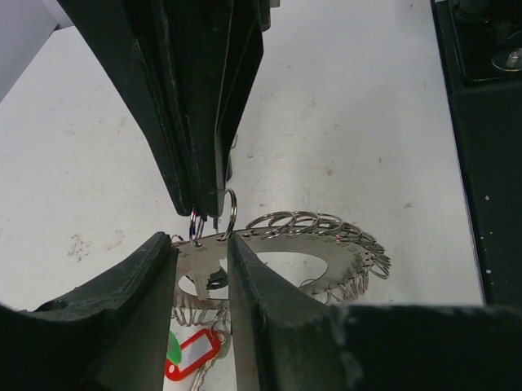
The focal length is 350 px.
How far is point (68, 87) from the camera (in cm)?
59.9
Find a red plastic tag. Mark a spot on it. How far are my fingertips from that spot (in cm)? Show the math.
Where the fingertips would meet: pixel (197, 240), depth ~ 14.9 cm
Red plastic tag: pixel (201, 346), depth ~ 26.7 cm
Ahead = object depth - fingertip depth = 26.7 - 14.9 = 11.8 cm
Right of the fingertips ~ -0.2 cm
Down from the fingertips ~ 9.5 cm
Straight-line distance = sqrt(ahead**2 + right**2 + down**2) = sqrt(11.8**2 + (-0.2)**2 + 9.5**2) = 15.2 cm
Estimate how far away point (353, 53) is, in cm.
38.9
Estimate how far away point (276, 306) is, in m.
0.073
